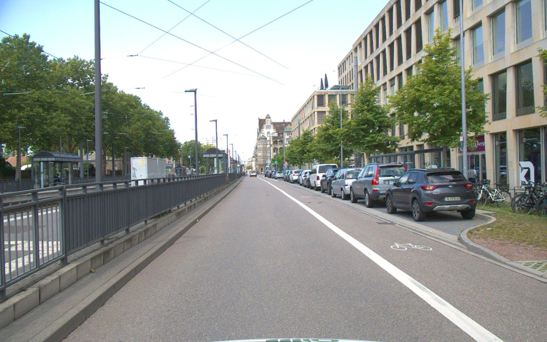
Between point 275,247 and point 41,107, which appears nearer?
point 275,247

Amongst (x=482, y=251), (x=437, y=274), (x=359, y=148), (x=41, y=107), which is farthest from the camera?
(x=41, y=107)

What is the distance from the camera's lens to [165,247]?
8696mm

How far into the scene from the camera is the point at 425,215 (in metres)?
13.6

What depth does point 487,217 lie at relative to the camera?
13609 millimetres

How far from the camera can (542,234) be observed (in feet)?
33.3

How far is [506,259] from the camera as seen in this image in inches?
306

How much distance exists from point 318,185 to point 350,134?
238 inches

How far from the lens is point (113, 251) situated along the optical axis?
7.15 meters

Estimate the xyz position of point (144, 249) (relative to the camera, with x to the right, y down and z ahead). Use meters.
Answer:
(-2.21, 1.29, 7.61)

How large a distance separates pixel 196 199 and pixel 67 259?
1316 cm

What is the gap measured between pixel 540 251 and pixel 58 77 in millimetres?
64581

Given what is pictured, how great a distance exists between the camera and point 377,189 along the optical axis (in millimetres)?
18395

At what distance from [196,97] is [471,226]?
13.4 meters

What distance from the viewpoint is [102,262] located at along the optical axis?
6431 millimetres

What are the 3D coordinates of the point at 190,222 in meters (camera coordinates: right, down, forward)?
(-2.32, 1.36, 12.21)

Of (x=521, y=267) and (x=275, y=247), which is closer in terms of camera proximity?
(x=521, y=267)

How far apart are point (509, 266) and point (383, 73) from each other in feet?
165

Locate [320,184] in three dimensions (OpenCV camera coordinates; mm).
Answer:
(3213, 1202, 34913)

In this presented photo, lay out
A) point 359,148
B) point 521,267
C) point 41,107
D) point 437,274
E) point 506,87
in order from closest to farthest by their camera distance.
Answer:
point 437,274, point 521,267, point 506,87, point 359,148, point 41,107

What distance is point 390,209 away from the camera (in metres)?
16.4

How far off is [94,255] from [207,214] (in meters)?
9.39

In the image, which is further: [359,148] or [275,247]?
[359,148]
